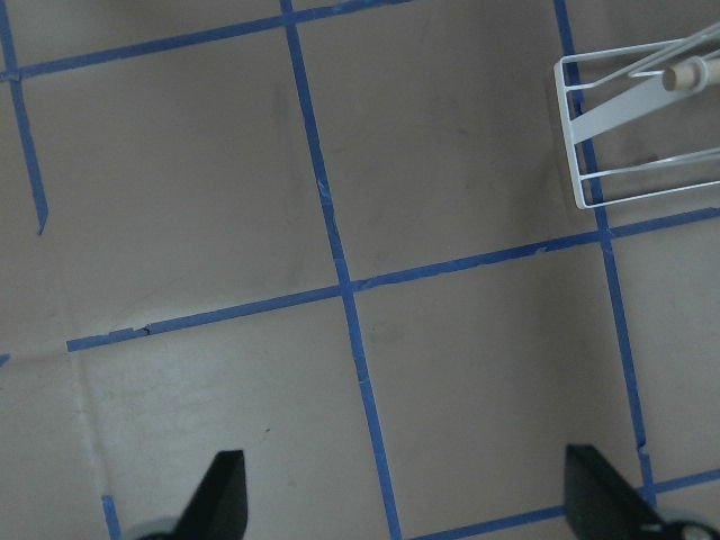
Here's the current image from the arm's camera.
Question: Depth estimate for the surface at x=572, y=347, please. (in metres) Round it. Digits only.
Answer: 0.47

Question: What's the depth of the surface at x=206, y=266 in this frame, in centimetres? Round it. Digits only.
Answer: 46

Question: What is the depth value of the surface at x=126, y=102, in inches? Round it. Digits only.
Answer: 18

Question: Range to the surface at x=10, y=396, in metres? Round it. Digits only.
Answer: 0.46

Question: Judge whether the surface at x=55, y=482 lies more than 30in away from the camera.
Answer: no

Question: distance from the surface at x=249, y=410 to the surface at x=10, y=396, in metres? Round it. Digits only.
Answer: 0.21

